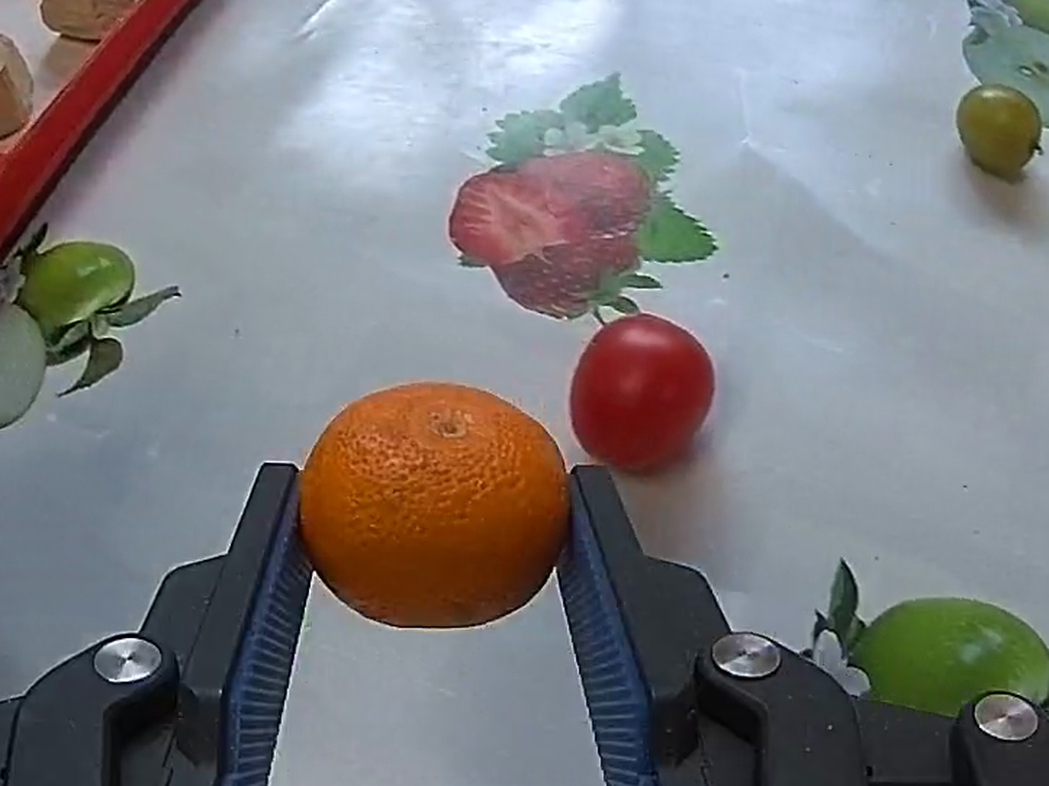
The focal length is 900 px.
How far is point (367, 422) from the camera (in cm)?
11.2
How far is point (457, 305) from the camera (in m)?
0.24
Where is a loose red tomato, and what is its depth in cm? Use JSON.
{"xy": [642, 390], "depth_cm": 18.2}
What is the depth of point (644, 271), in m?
0.23
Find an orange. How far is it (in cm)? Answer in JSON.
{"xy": [431, 503], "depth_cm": 10.3}
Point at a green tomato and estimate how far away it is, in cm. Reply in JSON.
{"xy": [997, 126], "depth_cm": 22.0}
